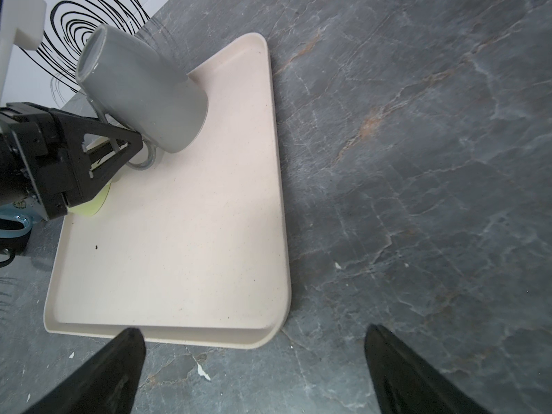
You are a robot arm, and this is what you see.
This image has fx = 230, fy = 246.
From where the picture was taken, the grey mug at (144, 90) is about 20.3 cm away.
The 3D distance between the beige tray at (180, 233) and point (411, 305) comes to 19.6 cm.
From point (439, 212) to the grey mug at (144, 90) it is 24.6 cm.
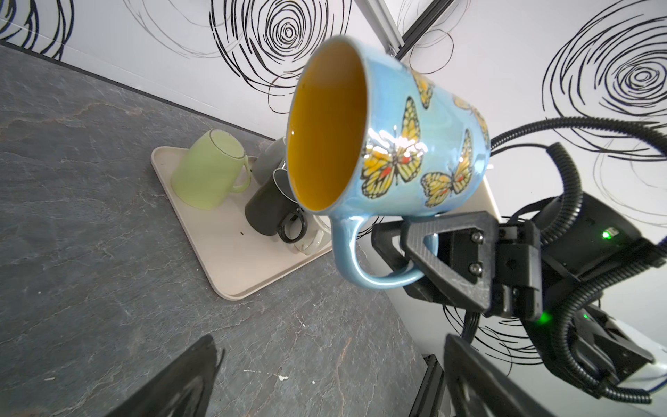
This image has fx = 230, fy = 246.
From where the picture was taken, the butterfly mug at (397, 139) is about 10.4 cm away.
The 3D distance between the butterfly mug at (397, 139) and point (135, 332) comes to 30.7 cm.
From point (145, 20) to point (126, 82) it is 11.5 cm.
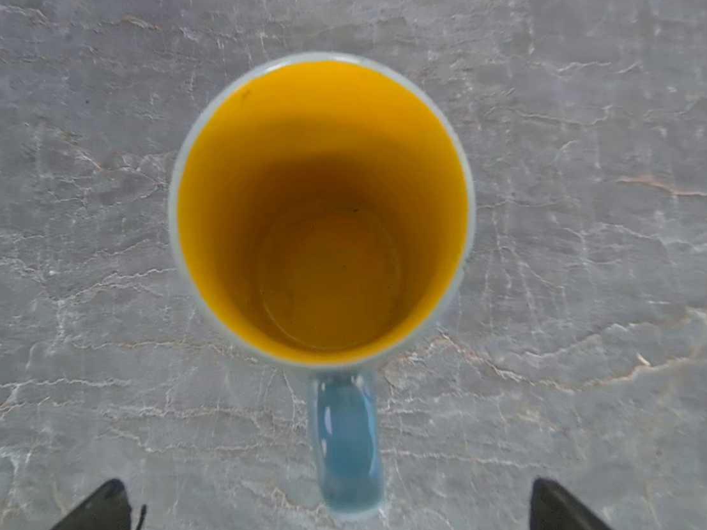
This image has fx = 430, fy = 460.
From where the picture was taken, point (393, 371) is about 22.3 cm away.
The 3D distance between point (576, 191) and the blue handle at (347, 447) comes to 19.7 cm.
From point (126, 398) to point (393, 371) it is 13.7 cm.
